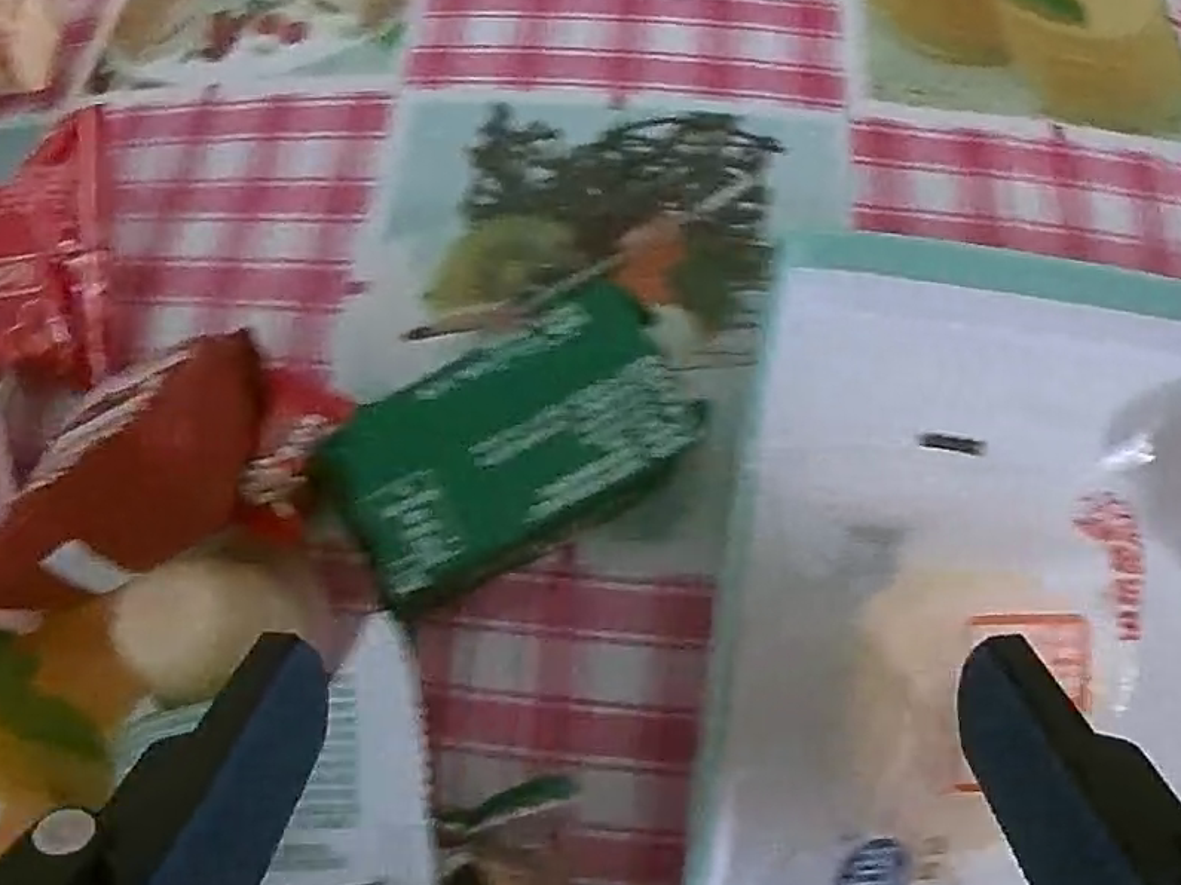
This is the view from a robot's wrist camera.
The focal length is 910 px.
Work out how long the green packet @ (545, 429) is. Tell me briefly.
The estimate for the length of the green packet @ (545, 429) is 7.0 cm.
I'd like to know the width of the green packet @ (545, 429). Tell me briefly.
Width-wise, the green packet @ (545, 429) comes in at 4.2 cm.
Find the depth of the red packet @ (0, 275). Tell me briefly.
The camera is separated from the red packet @ (0, 275) by 18.5 cm.
